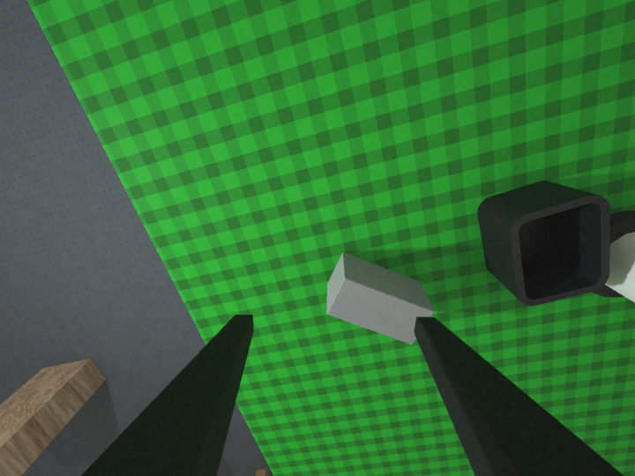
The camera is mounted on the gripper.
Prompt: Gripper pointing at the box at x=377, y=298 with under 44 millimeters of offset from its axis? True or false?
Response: false

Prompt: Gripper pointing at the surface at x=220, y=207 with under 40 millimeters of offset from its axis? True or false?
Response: false

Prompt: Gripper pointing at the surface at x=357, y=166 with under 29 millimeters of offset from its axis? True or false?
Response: false

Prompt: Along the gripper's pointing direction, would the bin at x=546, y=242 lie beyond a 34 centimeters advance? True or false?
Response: false

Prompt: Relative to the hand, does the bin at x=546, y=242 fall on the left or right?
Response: right

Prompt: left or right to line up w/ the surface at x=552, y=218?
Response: right

